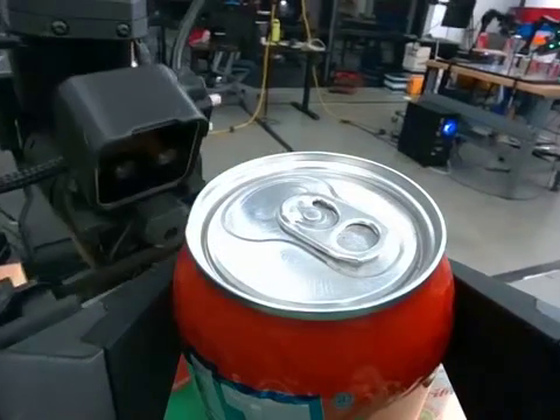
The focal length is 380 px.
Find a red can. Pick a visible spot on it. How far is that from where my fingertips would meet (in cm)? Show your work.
Where the fingertips would meet: at (315, 272), depth ≈ 10.9 cm
Red can: at (315, 280), depth ≈ 7.0 cm
Ahead = object depth - fingertip depth = 7.0 - 10.9 = -3.9 cm
Right of the fingertips ≈ -0.4 cm
Down from the fingertips ≈ -0.5 cm
Distance = √(ahead² + right² + down²) = √((-3.9)² + (-0.4)² + (-0.5)²) = 4.0 cm
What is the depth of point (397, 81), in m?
5.241
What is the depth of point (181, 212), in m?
0.178
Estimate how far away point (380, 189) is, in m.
0.090
